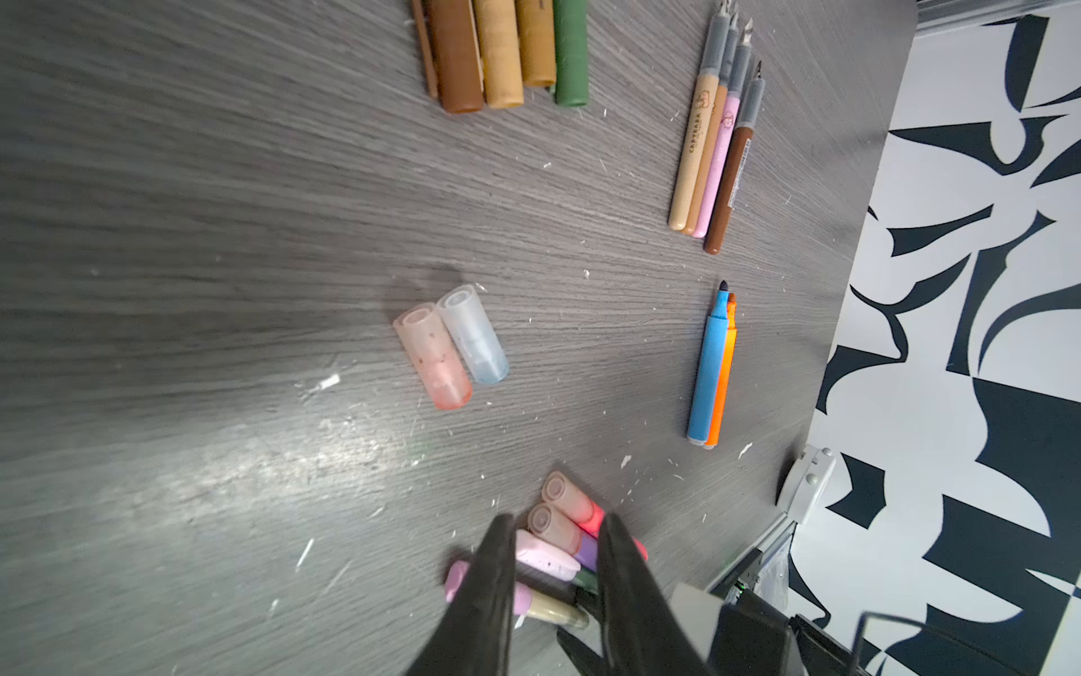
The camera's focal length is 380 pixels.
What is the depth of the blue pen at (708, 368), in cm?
27.9
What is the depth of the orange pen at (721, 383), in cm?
29.4
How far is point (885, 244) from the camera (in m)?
0.605
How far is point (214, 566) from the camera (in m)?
0.114
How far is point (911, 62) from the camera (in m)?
0.583
